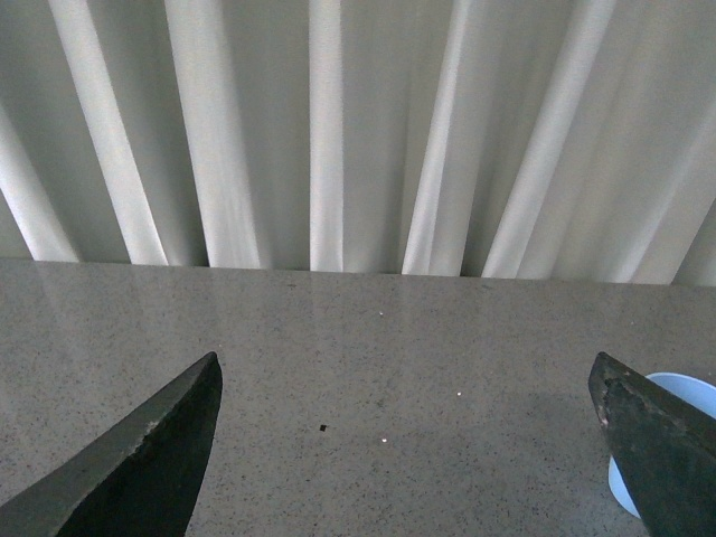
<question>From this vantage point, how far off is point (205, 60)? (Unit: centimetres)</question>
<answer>49.0 cm</answer>
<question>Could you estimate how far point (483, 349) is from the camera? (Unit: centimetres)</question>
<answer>52.1 cm</answer>
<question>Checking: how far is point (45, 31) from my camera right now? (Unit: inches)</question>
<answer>20.0 in</answer>
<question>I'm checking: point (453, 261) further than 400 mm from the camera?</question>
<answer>yep</answer>
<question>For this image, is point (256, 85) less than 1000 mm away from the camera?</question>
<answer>yep</answer>
